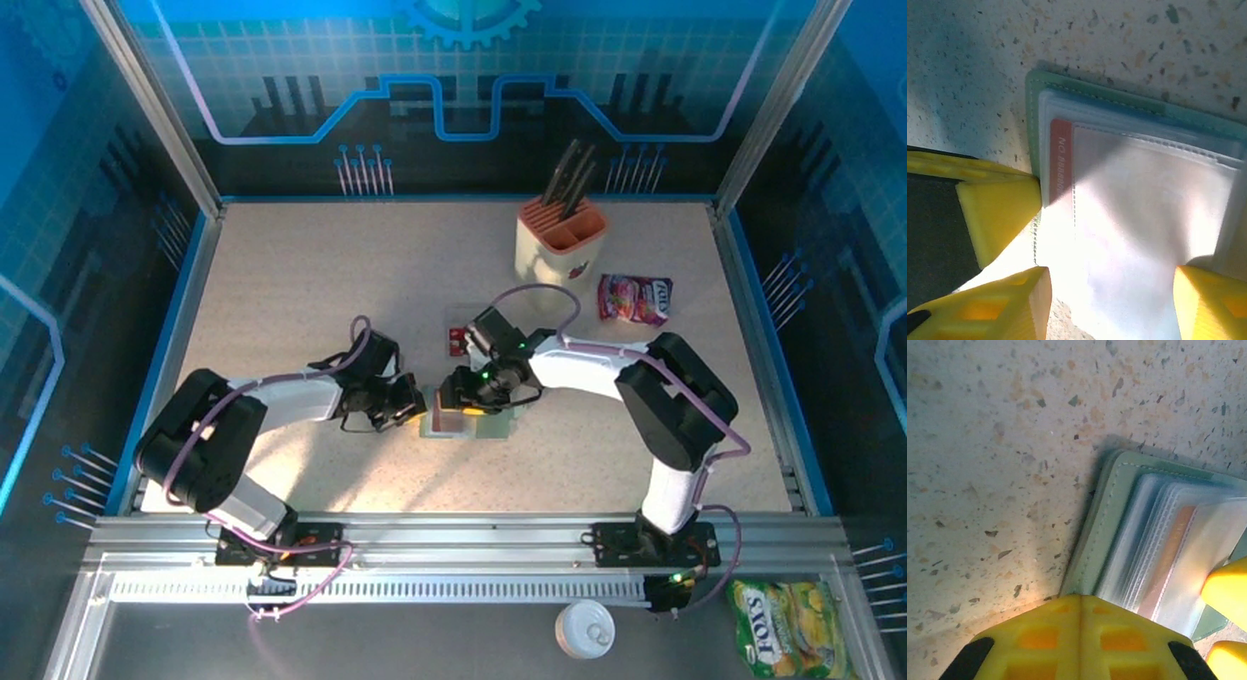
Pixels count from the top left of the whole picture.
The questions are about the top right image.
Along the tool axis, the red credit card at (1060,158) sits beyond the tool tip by 31 mm.
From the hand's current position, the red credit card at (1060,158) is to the left.
